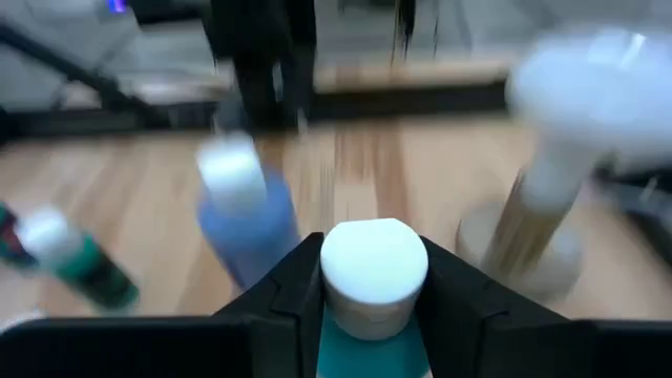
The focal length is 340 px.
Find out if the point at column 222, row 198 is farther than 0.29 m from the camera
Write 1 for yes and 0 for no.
0
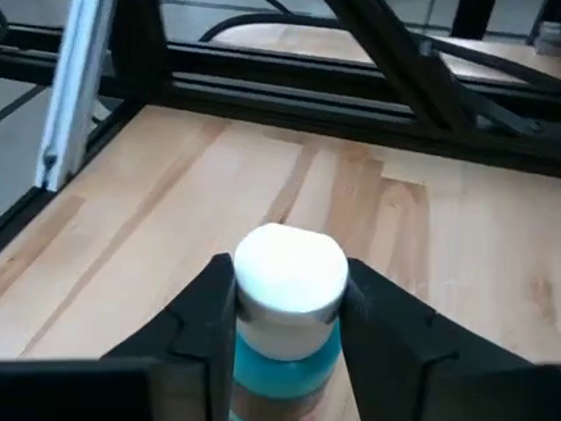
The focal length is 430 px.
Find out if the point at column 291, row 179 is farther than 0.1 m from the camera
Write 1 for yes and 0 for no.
1
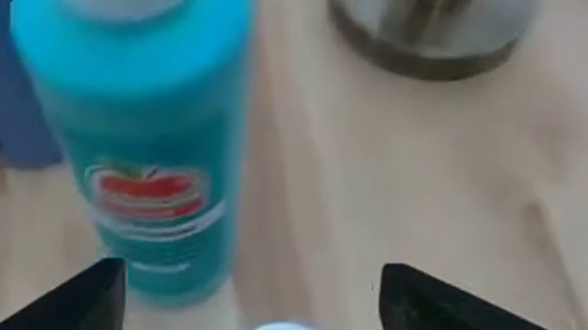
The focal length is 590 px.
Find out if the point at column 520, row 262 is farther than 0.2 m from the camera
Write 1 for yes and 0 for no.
1
